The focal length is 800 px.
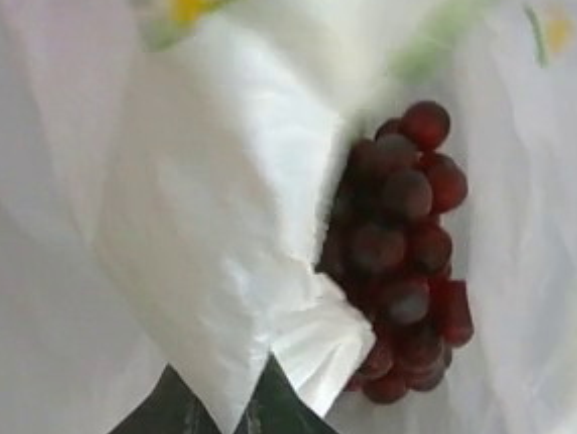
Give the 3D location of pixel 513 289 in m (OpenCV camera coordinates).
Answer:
(0.088, 0.029, 0.317)

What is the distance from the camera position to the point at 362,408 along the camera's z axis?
0.322 metres

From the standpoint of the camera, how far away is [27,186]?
0.276 metres

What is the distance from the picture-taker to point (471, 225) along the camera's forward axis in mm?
319

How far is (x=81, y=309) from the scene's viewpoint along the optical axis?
0.274 m

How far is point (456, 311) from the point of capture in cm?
30.4

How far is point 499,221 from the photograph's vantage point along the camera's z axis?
0.319 m

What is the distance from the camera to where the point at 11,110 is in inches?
10.98

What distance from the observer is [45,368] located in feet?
0.888

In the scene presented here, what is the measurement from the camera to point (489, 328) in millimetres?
317
